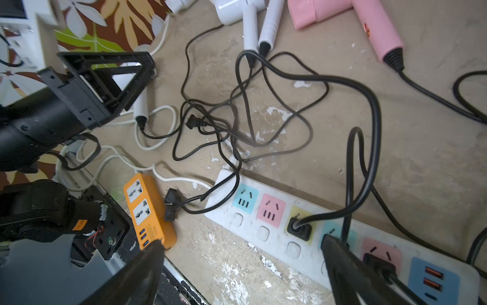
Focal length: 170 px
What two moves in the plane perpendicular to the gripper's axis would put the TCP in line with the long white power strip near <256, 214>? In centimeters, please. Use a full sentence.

The alignment correction needed for the long white power strip near <256, 214> in the tool frame is 1.8 centimeters right and 9.6 centimeters down.

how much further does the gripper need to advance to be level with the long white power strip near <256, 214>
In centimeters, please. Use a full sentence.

Measured along the approach axis, the fingertips are short of the long white power strip near <256, 214> by 12.0 centimeters.

